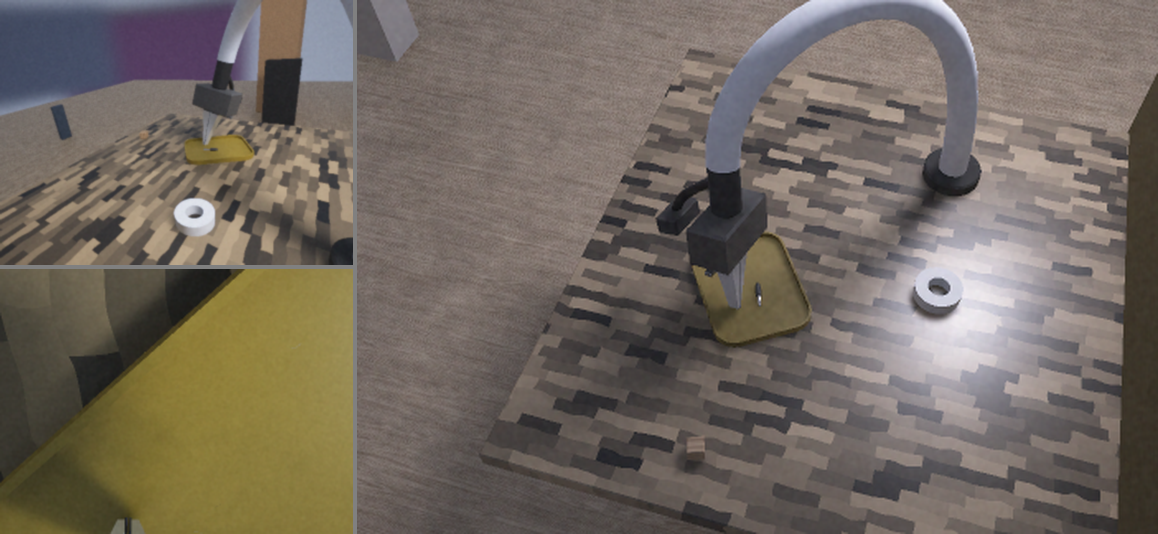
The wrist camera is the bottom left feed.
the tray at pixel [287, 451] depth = 12.2 centimetres
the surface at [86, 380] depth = 12.3 centimetres
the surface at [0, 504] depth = 14.1 centimetres
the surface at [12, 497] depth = 13.9 centimetres
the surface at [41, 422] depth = 13.0 centimetres
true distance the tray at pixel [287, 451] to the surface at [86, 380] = 6.1 centimetres
